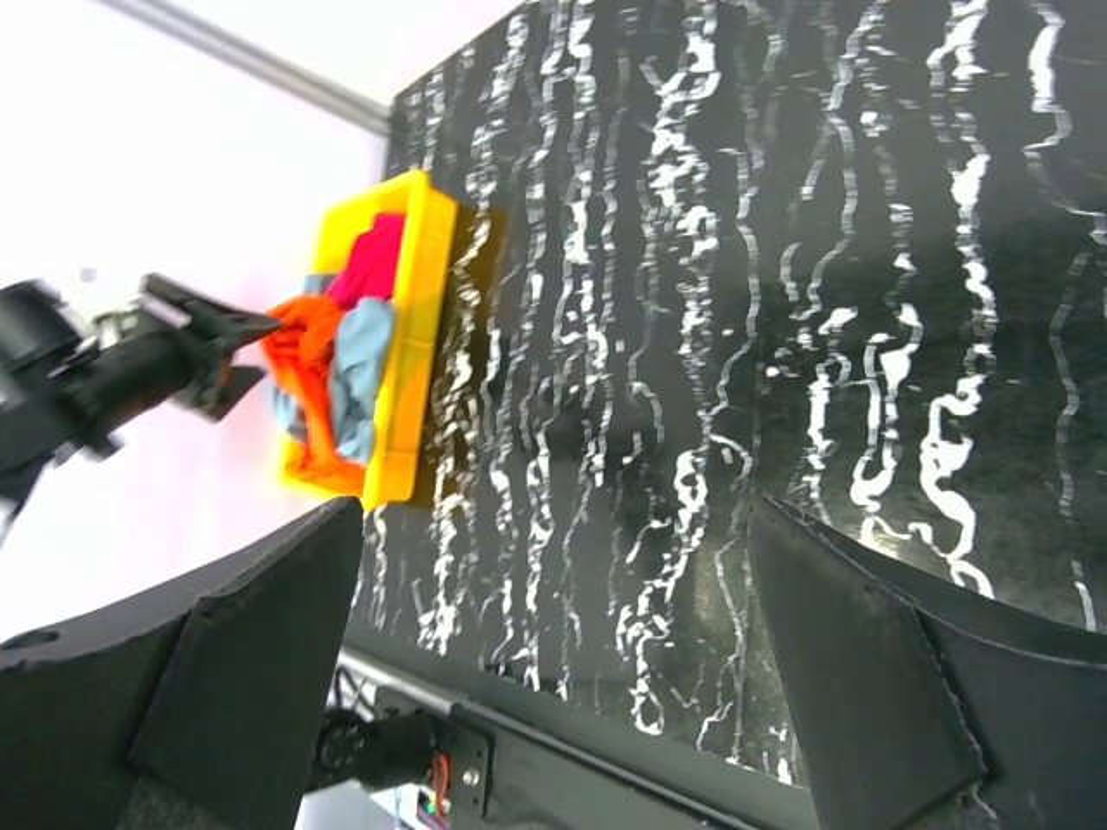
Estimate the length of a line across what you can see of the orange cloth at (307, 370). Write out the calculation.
True size ≈ 22.7 cm
Endpoints: (298, 298), (323, 489)
Apparent size = √((323 - 298)² + (489 - 298)²) = 193 px
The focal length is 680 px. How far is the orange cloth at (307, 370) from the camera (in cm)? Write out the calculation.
Distance from the camera = focal length × true size / apparent size = 680 × 22.7 / 193 = 80.0 cm
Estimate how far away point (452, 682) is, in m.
0.655
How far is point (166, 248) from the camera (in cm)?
78.7
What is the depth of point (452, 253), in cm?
76.7
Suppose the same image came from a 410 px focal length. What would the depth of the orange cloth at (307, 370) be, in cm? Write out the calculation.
Distance from the camera = focal length × true size / apparent size = 410 × 22.7 / 193 = 48.2 cm
